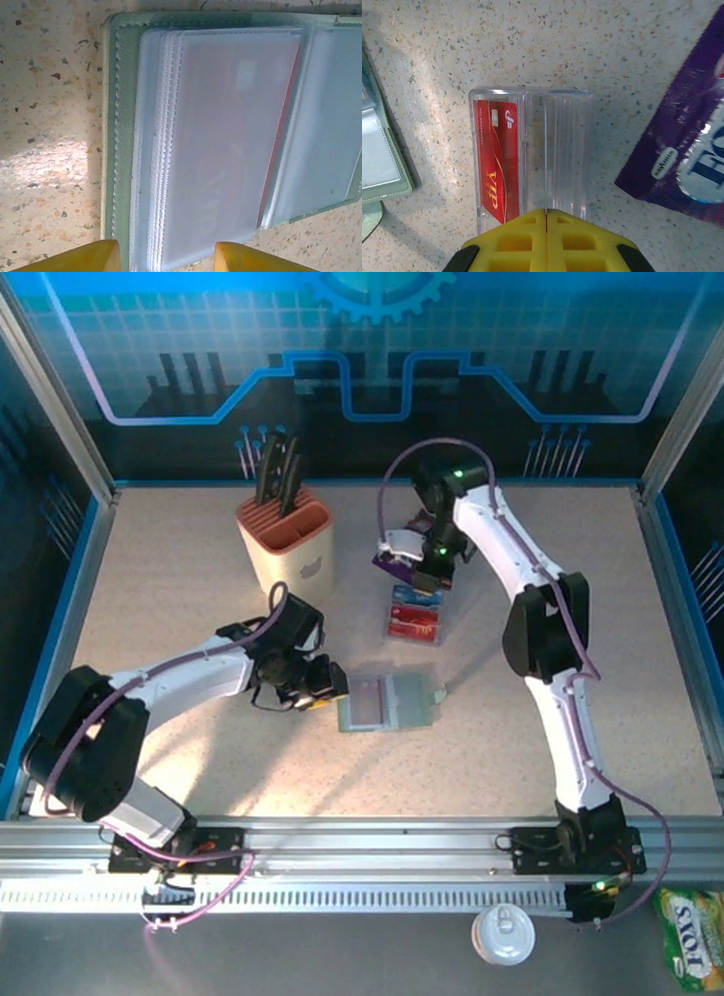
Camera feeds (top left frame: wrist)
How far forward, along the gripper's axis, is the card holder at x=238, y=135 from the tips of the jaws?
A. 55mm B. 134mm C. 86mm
A
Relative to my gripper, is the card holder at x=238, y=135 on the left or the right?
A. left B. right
B
